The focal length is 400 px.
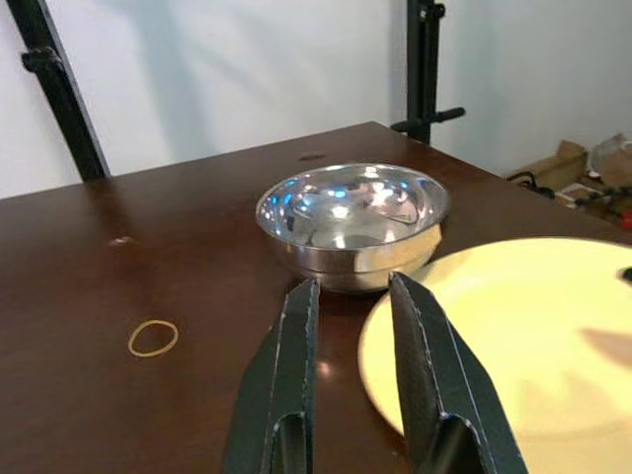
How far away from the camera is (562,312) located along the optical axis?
291 millimetres

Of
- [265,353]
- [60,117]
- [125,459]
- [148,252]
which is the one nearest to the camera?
[265,353]

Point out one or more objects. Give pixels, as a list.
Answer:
- small rubber band (152, 338)

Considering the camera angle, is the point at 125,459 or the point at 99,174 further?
the point at 99,174

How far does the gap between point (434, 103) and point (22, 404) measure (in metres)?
1.093

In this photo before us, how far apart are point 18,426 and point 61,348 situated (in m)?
0.070

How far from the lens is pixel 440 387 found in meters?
0.070

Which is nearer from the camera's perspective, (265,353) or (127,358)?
(265,353)

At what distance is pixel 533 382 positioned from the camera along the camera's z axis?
0.806 ft

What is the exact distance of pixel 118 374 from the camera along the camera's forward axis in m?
0.293

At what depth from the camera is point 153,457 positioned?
0.766 ft

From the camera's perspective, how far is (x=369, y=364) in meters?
0.249

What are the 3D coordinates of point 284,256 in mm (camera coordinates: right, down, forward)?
(-29, 18, 326)

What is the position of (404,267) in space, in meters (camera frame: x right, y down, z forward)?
(0.065, 0.026, 0.309)

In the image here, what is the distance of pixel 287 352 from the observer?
77mm

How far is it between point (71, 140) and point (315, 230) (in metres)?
0.700

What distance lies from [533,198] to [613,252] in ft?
0.517

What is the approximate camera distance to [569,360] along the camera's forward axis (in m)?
0.256
